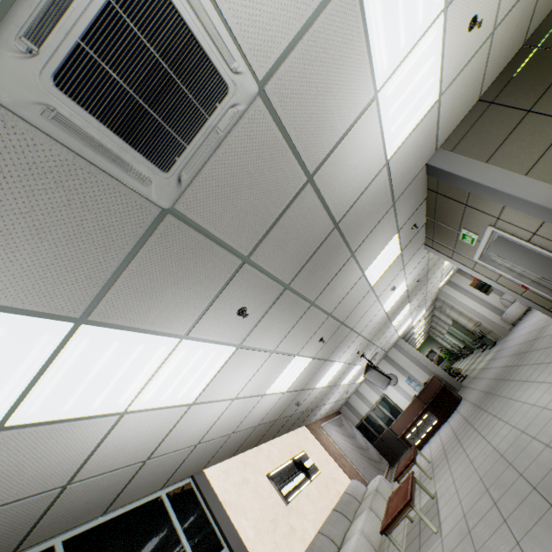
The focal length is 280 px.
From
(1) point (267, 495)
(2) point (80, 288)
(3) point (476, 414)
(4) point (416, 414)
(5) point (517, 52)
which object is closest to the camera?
(2) point (80, 288)

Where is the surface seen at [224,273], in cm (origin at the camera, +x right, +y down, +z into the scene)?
(-49, -2, 268)

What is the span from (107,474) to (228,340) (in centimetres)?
211

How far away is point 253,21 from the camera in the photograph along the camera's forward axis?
162 cm

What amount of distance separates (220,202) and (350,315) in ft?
15.9

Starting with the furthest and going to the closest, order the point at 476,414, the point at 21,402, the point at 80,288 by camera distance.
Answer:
1. the point at 476,414
2. the point at 21,402
3. the point at 80,288

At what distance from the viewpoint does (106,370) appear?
7.80 ft

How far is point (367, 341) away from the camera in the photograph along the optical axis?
9.22 meters

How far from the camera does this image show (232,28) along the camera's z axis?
1.57 m

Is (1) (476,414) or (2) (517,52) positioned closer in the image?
(2) (517,52)

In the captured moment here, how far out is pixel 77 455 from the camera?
2753 mm

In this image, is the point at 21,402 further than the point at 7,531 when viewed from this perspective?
No

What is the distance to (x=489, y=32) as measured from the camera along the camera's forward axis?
11.1 ft

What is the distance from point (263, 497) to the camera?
6.04 m

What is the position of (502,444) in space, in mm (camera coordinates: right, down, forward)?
(3811, 2838, 4671)

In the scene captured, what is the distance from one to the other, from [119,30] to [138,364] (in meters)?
2.39

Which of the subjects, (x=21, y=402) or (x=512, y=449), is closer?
(x=21, y=402)

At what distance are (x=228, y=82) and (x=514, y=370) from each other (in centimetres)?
942

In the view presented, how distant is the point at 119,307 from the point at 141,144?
120cm

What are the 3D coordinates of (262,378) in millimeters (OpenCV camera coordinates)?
(-233, 1771, 4849)

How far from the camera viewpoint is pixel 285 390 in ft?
20.2

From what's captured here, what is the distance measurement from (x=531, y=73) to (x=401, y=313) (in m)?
7.87

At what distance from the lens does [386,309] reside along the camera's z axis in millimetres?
8424
